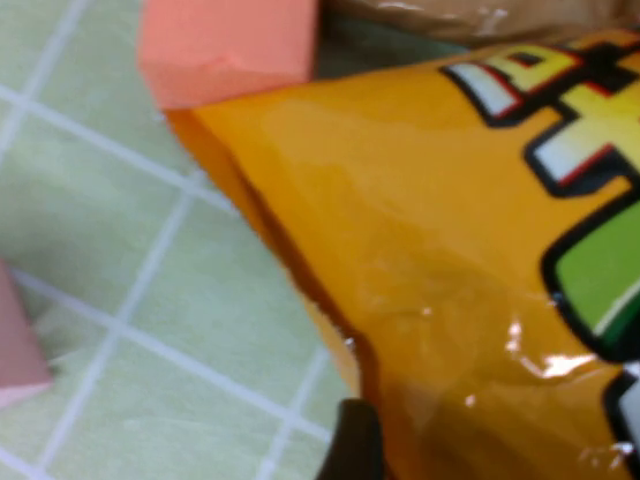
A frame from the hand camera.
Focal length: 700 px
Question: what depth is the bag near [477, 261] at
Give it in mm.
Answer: About 125 mm

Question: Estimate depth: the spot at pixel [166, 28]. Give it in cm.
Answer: About 15.0 cm

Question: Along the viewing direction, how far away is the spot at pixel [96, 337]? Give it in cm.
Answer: About 17.2 cm

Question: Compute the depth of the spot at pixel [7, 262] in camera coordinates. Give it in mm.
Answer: About 174 mm

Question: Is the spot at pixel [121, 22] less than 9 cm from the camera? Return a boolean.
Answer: False

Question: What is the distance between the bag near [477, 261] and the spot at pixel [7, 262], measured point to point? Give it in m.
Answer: About 0.117 m

